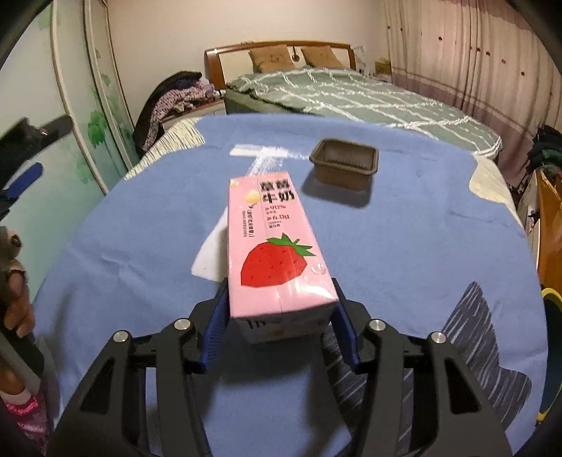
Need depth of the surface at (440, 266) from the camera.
14.4 cm

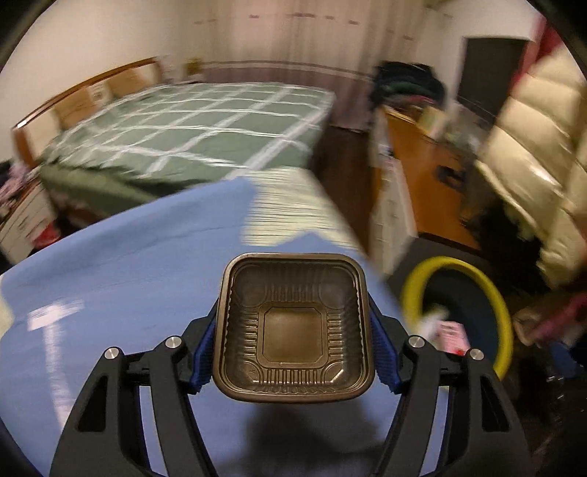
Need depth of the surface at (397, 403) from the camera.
14.6 cm

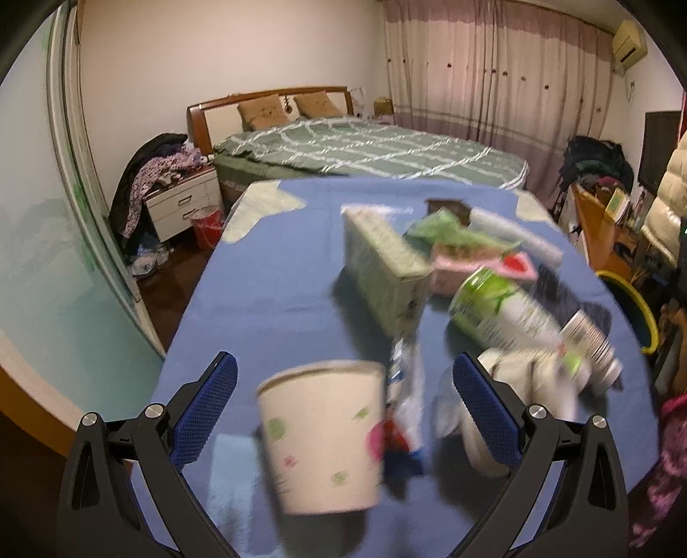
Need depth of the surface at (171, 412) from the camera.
6.5 cm

